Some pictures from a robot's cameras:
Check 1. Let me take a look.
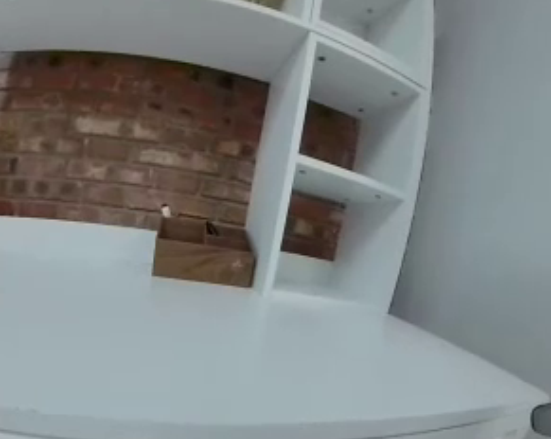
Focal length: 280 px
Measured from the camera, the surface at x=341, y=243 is 31.1 inches away.
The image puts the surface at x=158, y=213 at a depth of 28.5 inches.
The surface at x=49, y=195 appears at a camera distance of 24.7 inches.
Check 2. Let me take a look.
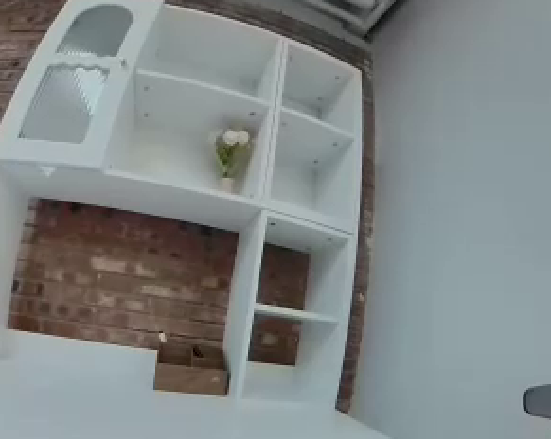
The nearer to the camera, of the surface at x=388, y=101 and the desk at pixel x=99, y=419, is the desk at pixel x=99, y=419.
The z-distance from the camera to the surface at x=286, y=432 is 17.3 inches.
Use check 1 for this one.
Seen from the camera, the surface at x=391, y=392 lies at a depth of 7.9 inches.
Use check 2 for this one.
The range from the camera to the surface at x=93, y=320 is 29.8 inches.
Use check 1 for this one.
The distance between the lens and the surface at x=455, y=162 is 35.7 inches.
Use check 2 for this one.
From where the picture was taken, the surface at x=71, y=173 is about 24.6 inches away.
